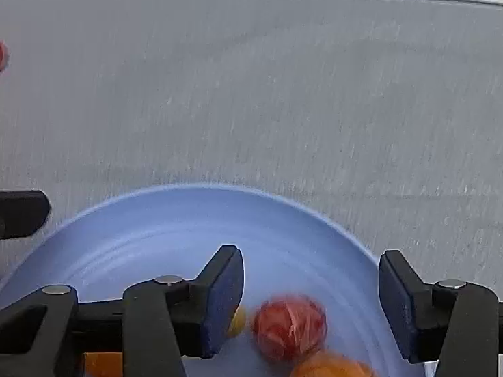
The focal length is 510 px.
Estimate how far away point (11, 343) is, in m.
0.072
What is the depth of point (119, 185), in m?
0.284
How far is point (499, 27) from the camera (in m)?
0.398
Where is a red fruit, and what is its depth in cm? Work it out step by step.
Location: (290, 325)
Opposite edges: (251, 328), (326, 328)
Span in the image = 326 - 251 = 75 px
Actual span ~ 3.2 cm
Distance = focal length * actual span / span in the image = 510 * 3.2 / 75 = 21.8 cm
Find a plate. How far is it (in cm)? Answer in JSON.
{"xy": [143, 235], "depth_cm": 25.0}
